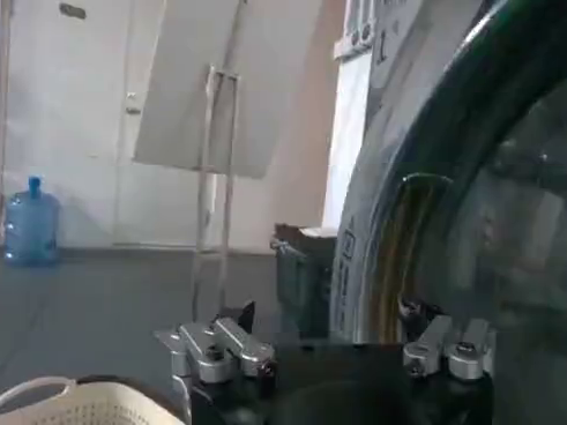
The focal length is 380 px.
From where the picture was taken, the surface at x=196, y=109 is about 4 ft away.
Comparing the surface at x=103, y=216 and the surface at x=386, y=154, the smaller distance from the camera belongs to the surface at x=386, y=154.
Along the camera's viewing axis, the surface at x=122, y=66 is 8 ft out.
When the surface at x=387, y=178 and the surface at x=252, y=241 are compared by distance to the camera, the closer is the surface at x=387, y=178.
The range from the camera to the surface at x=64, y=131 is 8 ft.
